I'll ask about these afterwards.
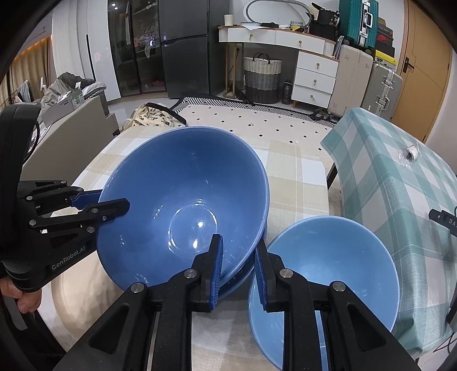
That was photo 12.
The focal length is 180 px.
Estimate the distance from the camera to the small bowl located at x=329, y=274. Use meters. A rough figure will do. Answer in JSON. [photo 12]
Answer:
{"value_m": 0.18}
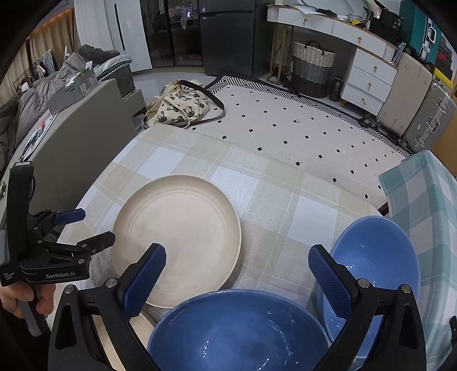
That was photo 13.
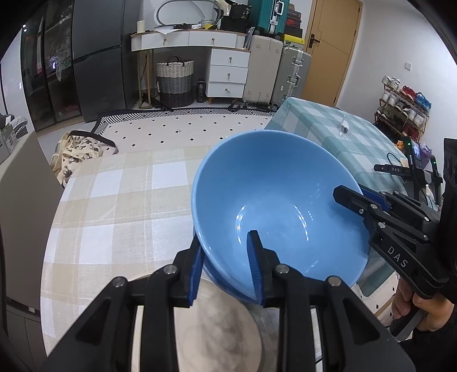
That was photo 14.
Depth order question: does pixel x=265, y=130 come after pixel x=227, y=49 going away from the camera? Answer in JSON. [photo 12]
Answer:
{"value": false}
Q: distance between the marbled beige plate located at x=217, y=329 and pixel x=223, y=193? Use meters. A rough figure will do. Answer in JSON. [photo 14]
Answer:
{"value_m": 0.17}
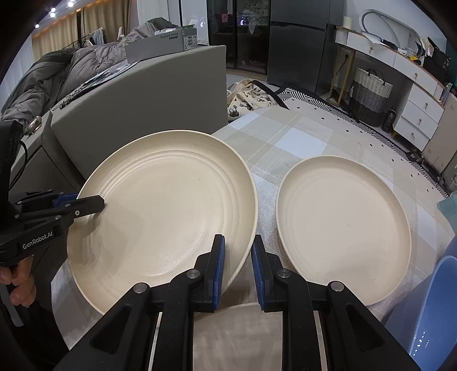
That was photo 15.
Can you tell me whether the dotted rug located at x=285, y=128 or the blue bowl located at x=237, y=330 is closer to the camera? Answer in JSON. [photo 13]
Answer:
{"value": "blue bowl"}
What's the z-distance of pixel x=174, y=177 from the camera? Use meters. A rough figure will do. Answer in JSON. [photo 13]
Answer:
{"value_m": 0.27}
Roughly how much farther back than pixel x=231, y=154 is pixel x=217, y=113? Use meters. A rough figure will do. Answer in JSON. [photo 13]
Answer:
{"value_m": 0.65}
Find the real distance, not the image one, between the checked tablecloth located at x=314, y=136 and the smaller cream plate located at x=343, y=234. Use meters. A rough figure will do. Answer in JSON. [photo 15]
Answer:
{"value_m": 0.19}
